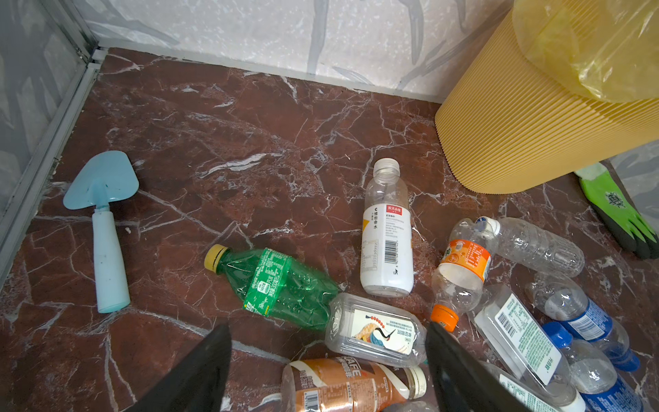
Once the photo is flipped top to bottom, which side of the frame holds the blue trowel, right or left?
left
To slide the blue trowel horizontally in the image until it touches the green bottle near (282,289), which way does the blue trowel move, right or left?
right
